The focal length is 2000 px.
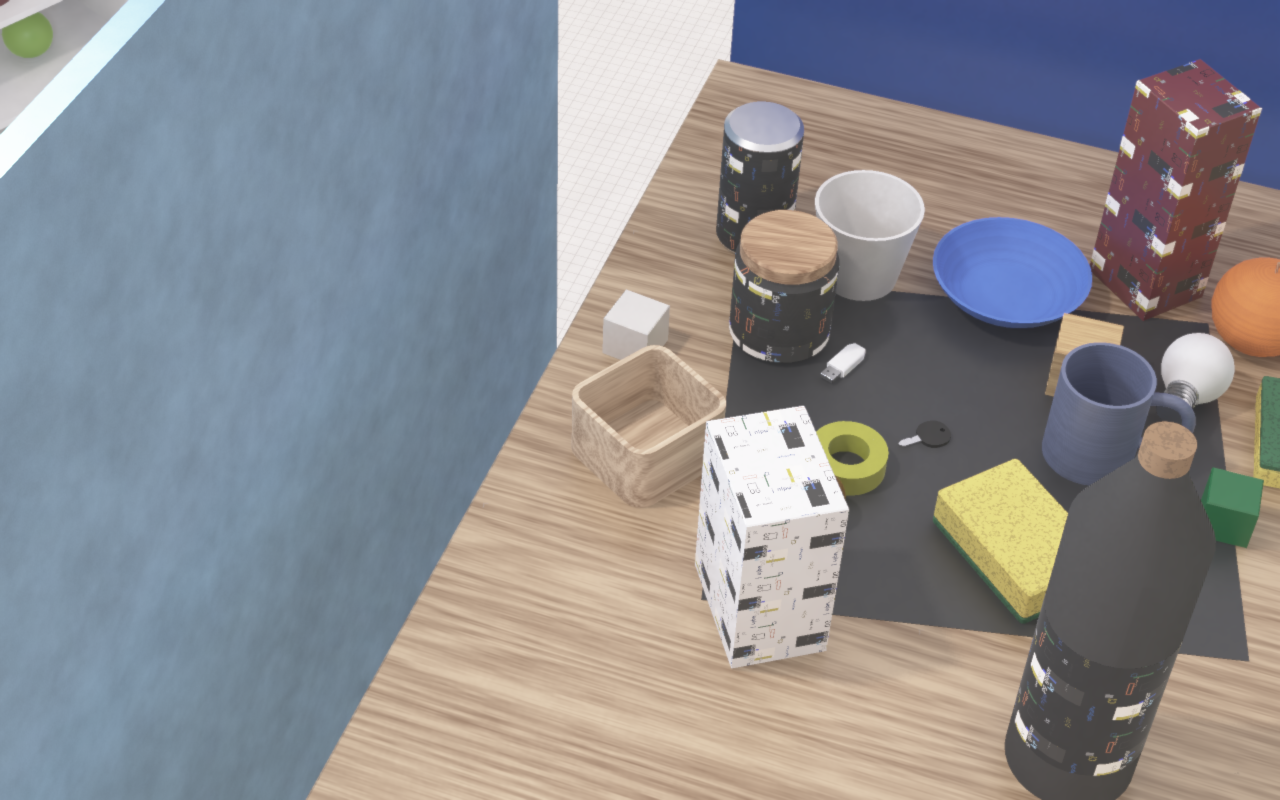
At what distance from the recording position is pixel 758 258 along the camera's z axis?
155.4 cm

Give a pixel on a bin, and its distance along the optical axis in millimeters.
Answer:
(644,418), 1565 millimeters

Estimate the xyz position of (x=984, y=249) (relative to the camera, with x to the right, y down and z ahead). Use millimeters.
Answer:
(294, -129, 1707)

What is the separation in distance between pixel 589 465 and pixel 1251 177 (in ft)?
2.515

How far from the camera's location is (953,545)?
58.49 inches

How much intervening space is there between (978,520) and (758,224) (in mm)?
300

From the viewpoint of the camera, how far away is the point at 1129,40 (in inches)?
72.47

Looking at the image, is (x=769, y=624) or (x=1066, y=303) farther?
(x=1066, y=303)

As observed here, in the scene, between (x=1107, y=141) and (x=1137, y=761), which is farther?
(x=1107, y=141)

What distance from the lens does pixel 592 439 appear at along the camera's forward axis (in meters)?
1.502

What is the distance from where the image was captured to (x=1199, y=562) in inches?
46.05

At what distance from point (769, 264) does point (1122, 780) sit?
1.565ft

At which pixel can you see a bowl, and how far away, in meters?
(1011, 272), 1.699 meters

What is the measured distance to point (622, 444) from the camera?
146.8 cm

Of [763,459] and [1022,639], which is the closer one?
[763,459]

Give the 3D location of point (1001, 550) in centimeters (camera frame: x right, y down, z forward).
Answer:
(26.1, 10.8, 144.0)

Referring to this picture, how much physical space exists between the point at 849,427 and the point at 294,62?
0.500 m

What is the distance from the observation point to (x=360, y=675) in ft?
6.242

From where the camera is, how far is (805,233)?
5.174 feet
